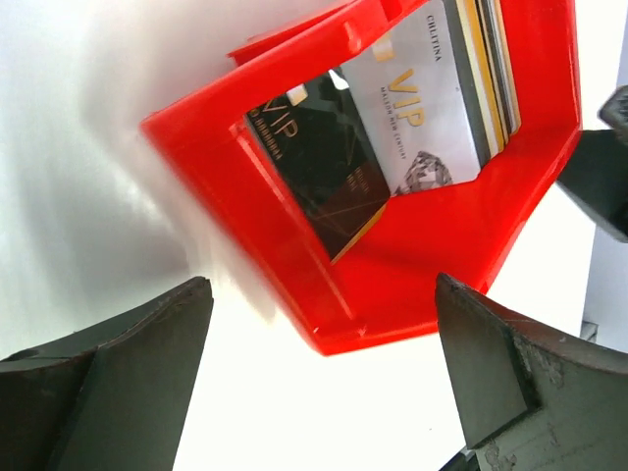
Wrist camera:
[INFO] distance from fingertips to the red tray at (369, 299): 1 inch
